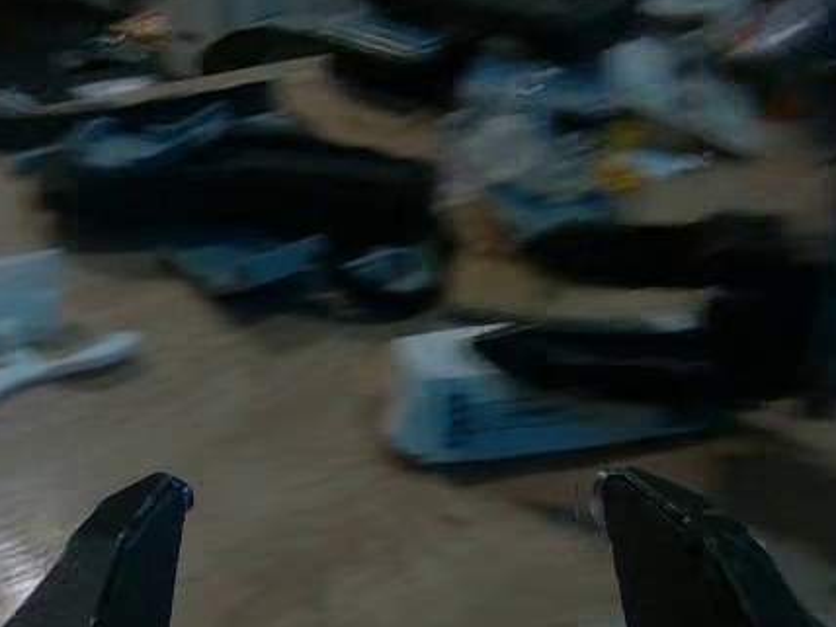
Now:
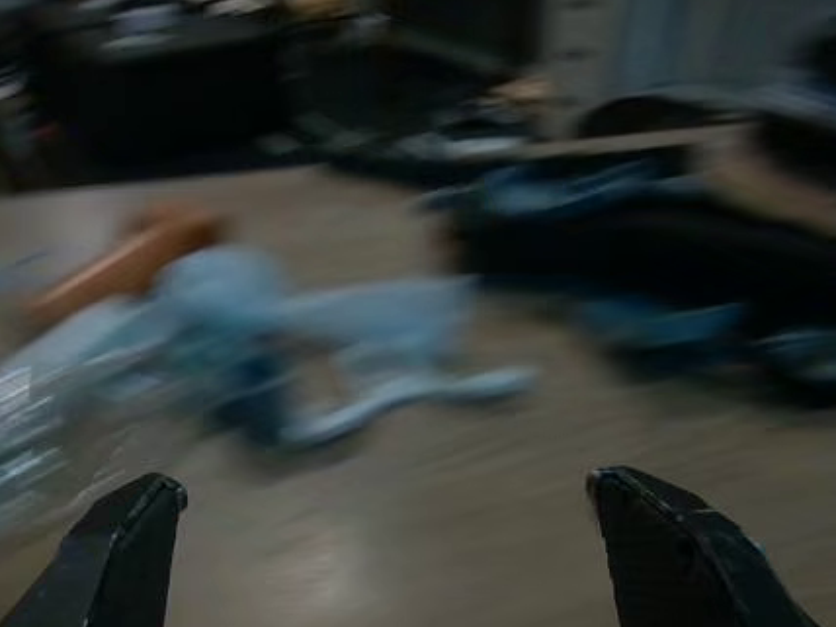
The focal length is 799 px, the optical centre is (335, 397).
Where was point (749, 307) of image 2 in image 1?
[335, 235]
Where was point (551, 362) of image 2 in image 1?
[165, 318]
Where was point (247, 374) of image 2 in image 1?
out of view
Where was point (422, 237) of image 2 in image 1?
[16, 205]
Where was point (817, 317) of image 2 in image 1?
[391, 236]
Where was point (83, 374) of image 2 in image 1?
out of view
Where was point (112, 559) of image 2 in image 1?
on the gripper
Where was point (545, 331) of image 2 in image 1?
[157, 286]
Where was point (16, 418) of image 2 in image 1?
out of view
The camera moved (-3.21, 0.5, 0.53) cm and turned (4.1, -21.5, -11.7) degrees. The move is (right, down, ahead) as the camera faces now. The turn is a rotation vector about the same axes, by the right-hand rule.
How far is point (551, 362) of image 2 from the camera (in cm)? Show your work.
Same point in image 1: (165, 318)
Lens distortion: small
Corrected for the turn = (165, 318) rotated by (-4.1, 21.5, 11.7) degrees = (480, 374)
Disparity in x = 480 - 551 = -71 px
Pixels from centre = 480 - 335 = 145 px
Depth = (focal length · move right - pixels from centre · move ahead) / disparity = (799 · (-3.21) - 145 · 0.53) / (-71) = (-2564.79 - 76.85) / (-71) = -2641.64 / (-71) = 37.2 cm
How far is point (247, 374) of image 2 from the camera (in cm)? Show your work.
Same point in image 1: out of view, so can't triangulate
Estimated depth ≈ 32.3 cm
